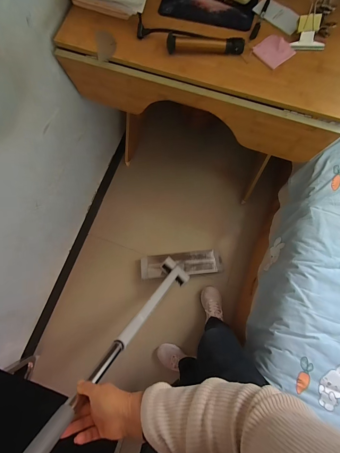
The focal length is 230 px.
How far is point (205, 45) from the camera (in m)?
0.568
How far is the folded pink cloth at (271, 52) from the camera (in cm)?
58.9
